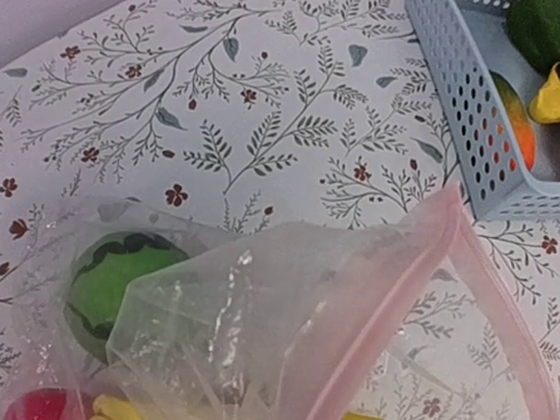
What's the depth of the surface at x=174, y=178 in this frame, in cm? ~31.2 cm
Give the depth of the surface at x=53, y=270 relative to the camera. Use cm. ~27.3 cm
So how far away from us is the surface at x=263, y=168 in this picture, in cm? ~32.2 cm
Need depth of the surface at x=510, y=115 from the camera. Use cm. ~29.2 cm
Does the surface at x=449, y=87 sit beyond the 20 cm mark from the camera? Yes
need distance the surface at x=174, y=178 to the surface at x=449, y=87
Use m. ~0.245 m
